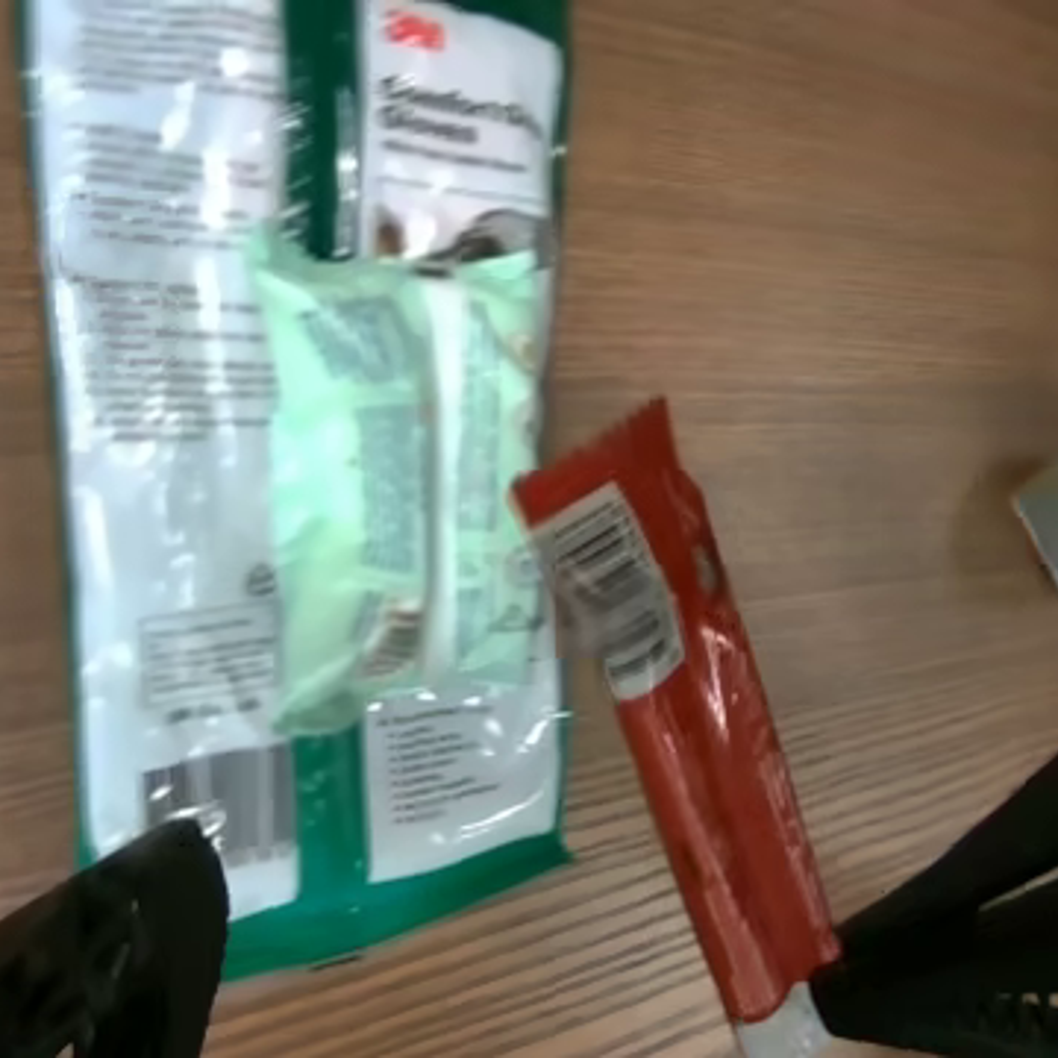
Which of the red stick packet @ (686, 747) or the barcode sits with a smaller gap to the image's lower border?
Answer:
the red stick packet
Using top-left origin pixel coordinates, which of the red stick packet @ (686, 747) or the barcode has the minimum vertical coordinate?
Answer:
the barcode
